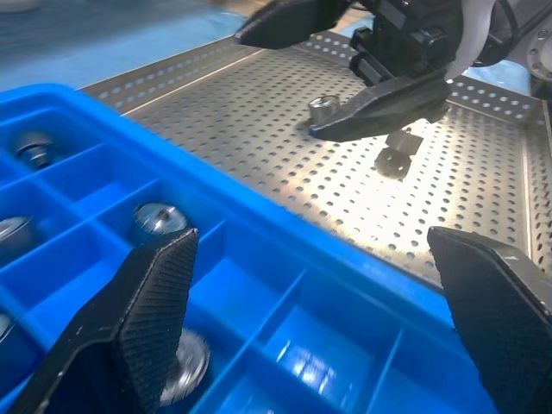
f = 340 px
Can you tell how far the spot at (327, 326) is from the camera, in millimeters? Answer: 190 millimeters
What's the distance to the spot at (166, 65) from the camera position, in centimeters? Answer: 38.1 centimeters
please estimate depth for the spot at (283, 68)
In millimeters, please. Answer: 496 millimeters
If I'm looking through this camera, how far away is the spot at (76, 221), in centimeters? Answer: 19.4 centimeters
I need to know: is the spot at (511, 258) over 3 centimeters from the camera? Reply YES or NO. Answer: YES
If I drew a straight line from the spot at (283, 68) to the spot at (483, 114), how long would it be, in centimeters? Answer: 29.5 centimeters
